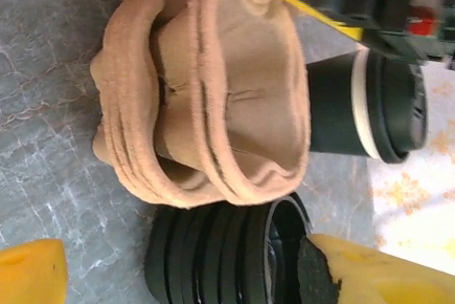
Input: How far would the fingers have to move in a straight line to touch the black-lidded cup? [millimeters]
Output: around 218 millimeters
